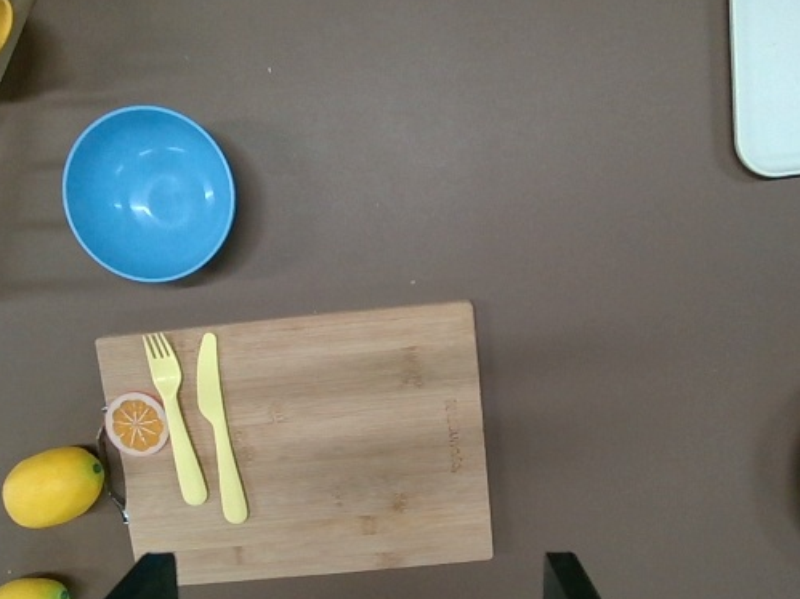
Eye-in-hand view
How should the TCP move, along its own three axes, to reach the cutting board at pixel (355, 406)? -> 0.031 m left, 0.036 m down, 0.379 m forward.
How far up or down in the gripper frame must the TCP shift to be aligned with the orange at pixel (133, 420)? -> 0.049 m down.
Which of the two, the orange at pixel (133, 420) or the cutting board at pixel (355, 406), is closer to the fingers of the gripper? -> The cutting board.
